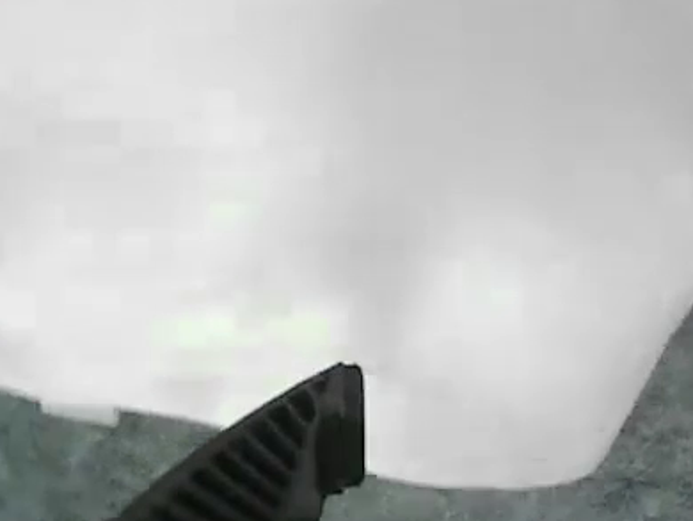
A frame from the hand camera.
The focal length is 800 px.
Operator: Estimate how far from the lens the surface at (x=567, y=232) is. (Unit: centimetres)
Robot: About 14.6 cm.
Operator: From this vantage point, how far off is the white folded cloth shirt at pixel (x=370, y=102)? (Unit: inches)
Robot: About 5.2 in.
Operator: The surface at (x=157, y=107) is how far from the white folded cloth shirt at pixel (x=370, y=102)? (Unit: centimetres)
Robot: About 3.5 cm.
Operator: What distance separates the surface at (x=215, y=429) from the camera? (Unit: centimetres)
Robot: About 17.4 cm.
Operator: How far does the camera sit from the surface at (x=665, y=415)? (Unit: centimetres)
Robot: About 17.0 cm.
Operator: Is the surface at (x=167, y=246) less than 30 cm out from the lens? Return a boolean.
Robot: True
